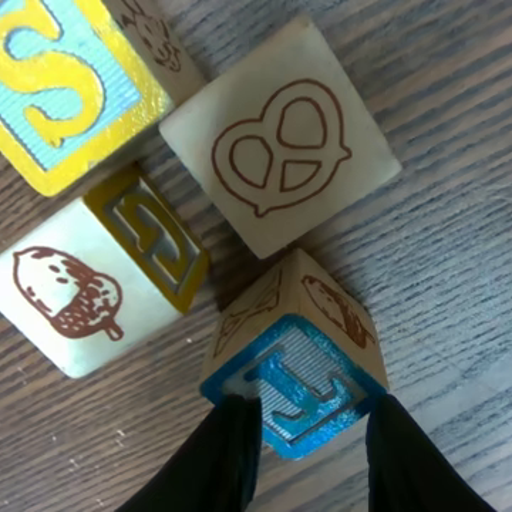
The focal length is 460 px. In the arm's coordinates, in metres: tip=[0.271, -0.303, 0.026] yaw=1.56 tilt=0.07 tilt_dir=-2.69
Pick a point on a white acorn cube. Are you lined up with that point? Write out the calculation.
White acorn cube: at (67, 290)
Spot straight below the gripper: (293, 415)
Error right in the image ≈ -0.043 m
Error up in the image ≈ 0.028 m
Image right, in the arm's axes = (cos(yaw), sin(yaw)) = (cos(1.56), sin(1.56)) = (0.011, 1.000)
Image up, in the arm's axes = (-sin(yaw), cos(yaw)) = (-1.000, 0.011)
Move = error right × image right + error up × image up = -0.043 × (0.011, 1.000) + 0.028 × (-1.000, 0.011) = (-0.028, -0.043) m
New position = tip + move = (0.271, -0.303) + (-0.028, -0.043) = (0.243, -0.346) m
Length of the move = √((-0.028)² + (-0.043)²) = 0.051 m
Lined up (within 0.02 m)? 0.051 ≥ 0.02, so no
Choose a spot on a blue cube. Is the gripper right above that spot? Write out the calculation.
Blue cube: at (296, 377)
Spot straight below the gripper: (293, 415)
Error right in the image ≈ 0.001 m
Error up in the image ≈ 0.010 m
Image right, in the arm's axes = (cos(yaw), sin(yaw)) = (cos(1.56), sin(1.56)) = (0.011, 1.000)
Image up, in the arm's axes = (-sin(yaw), cos(yaw)) = (-1.000, 0.011)
Move = error right × image right + error up × image up = 0.001 × (0.011, 1.000) + 0.010 × (-1.000, 0.011) = (-0.010, 0.001) m
New position = tip + move = (0.271, -0.303) + (-0.010, 0.001) = (0.261, -0.302) m
Length of the move = √((-0.010)² + 0.001²) = 0.010 m
Lined up (within 0.02 m)? 0.010 < 0.02, so yes
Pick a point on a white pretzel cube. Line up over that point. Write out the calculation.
White pretzel cube: at (283, 157)
Spot straight below the gripper: (293, 415)
Error right in the image ≈ -0.002 m
Error up in the image ≈ 0.054 m
Image right, in the arm's axes = (cos(yaw), sin(yaw)) = (cos(1.56), sin(1.56)) = (0.011, 1.000)
Image up, in the arm's axes = (-sin(yaw), cos(yaw)) = (-1.000, 0.011)
Move = error right × image right + error up × image up = -0.002 × (0.011, 1.000) + 0.054 × (-1.000, 0.011) = (-0.054, -0.001) m
New position = tip + move = (0.271, -0.303) + (-0.054, -0.001) = (0.217, -0.304) m
Length of the move = √((-0.054)² + (-0.001)²) = 0.054 m
Lined up to begin with (within 0.02 m)? 0.054 ≥ 0.02, so no
